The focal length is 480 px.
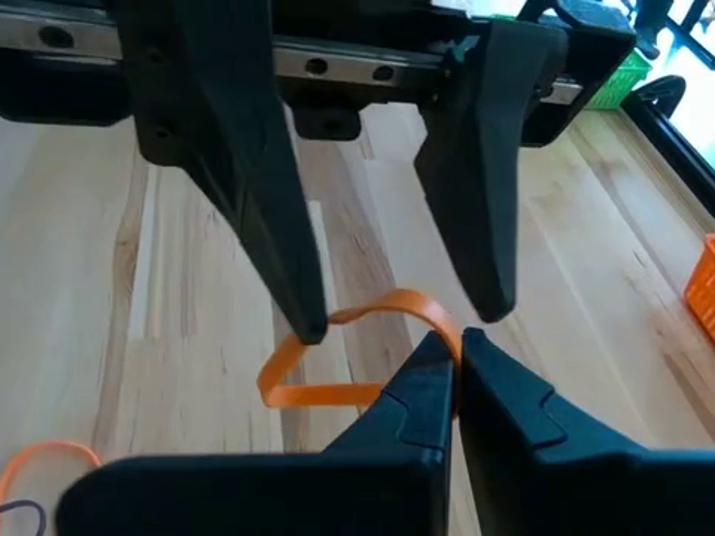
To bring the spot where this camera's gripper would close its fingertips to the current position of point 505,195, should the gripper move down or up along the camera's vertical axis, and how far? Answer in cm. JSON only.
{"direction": "up", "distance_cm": 3.7}

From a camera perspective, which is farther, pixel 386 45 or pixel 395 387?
pixel 386 45

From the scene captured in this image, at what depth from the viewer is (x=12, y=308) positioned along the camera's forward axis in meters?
0.324

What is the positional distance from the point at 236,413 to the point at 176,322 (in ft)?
0.249

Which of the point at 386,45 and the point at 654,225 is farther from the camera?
the point at 654,225

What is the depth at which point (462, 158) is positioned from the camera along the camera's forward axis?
13.1 cm

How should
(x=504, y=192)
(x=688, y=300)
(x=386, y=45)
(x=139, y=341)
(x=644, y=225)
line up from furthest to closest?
(x=644, y=225)
(x=688, y=300)
(x=139, y=341)
(x=386, y=45)
(x=504, y=192)

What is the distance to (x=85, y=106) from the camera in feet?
0.470

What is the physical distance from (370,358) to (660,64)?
291.8cm

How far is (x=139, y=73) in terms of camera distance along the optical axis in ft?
0.372

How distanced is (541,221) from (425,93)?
28.4cm

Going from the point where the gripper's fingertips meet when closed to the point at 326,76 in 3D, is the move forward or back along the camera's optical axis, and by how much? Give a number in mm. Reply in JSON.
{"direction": "forward", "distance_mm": 31}

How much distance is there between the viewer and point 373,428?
0.063m

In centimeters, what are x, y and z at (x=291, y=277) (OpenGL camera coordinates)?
(-1.3, -0.2, -9.9)

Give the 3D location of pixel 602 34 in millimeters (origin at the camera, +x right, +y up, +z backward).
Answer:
(73, 70, -136)

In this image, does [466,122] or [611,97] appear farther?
[611,97]

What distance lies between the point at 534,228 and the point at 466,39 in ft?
0.921

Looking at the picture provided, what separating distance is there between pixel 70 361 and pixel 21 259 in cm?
9.3

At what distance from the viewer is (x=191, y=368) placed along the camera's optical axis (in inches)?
11.99

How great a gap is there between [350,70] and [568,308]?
276 millimetres

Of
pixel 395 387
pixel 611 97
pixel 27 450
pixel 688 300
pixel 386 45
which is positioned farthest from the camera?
pixel 611 97

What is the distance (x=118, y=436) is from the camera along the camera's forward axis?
277mm

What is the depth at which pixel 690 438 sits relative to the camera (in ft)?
0.938

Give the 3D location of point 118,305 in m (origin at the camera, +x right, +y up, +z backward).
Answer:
(-0.152, -0.024, -0.329)

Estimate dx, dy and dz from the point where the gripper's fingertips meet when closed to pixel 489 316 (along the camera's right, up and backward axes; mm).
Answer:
(9, 7, -8)

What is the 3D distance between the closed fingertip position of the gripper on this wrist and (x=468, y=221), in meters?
0.036

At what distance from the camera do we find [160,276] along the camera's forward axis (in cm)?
34.6
